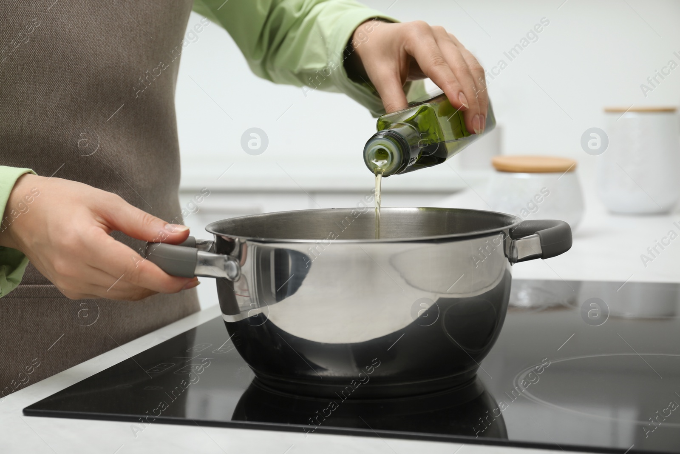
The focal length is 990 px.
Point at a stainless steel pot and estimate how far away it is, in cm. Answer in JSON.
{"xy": [364, 292], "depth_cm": 64.7}
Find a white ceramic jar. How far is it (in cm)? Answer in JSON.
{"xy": [536, 188], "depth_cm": 125.9}
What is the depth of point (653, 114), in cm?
138.7
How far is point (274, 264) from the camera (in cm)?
65.7
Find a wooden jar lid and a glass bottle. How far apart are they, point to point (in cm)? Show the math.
Wooden jar lid: pixel (533, 164), depth ≈ 127.0 cm
Glass bottle: pixel (420, 137), depth ≈ 85.2 cm
Difference in the image plane ≈ 18.0 cm
Depth difference = 127.0 - 85.2 = 41.8 cm
Distance = √(difference in the image plane² + depth difference²) = √(18.0² + 41.8²) = 45.5 cm
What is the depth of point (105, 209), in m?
0.702
